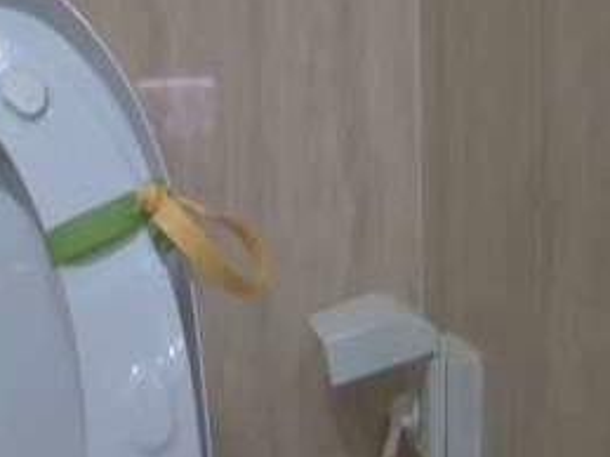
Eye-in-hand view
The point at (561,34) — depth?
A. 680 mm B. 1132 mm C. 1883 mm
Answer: A. 680 mm
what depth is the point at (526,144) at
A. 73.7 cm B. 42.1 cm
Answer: A. 73.7 cm
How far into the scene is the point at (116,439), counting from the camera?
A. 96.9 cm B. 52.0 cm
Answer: B. 52.0 cm
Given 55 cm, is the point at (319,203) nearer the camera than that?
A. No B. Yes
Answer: A. No
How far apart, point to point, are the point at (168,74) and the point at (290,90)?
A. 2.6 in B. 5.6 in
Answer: B. 5.6 in
